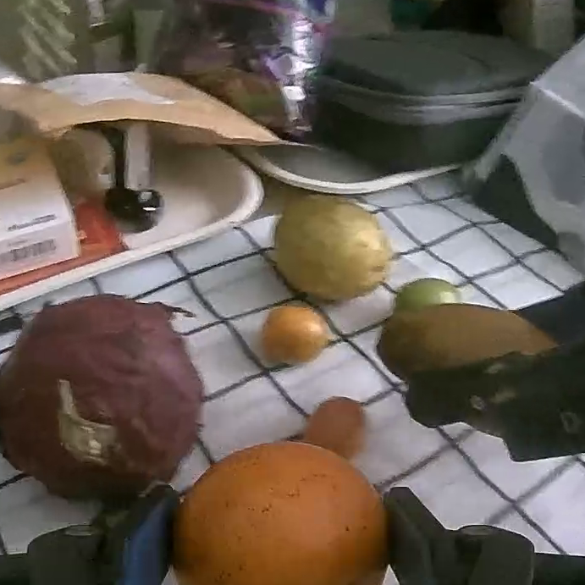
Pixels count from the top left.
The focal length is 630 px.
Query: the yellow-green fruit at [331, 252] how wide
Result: 5.9 cm
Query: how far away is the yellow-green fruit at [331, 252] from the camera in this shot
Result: 30.2 cm
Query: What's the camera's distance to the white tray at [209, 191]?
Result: 39.3 cm
